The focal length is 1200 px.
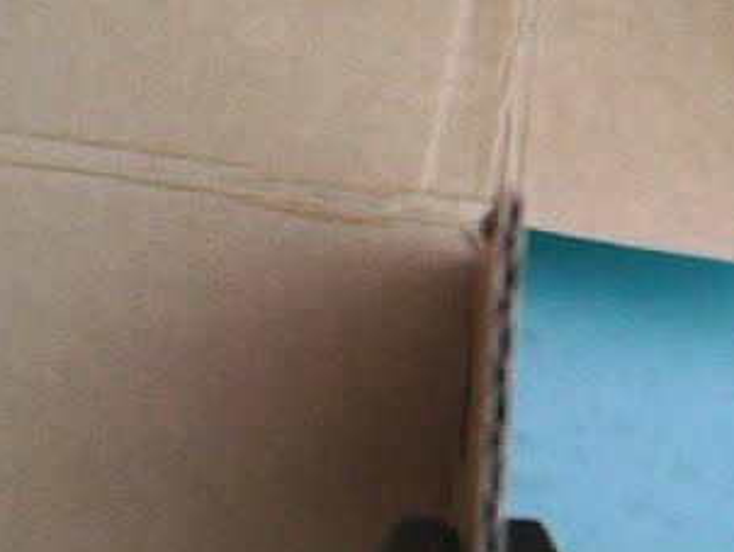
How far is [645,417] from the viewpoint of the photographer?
8.55 inches

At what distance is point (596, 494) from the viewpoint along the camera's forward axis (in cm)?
21.4

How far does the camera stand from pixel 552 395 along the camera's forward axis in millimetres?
214

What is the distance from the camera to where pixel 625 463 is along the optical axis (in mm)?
216

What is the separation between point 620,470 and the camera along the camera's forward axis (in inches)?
8.48

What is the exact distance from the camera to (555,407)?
0.21m

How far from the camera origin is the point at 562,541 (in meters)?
0.21

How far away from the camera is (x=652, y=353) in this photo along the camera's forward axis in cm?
21.9
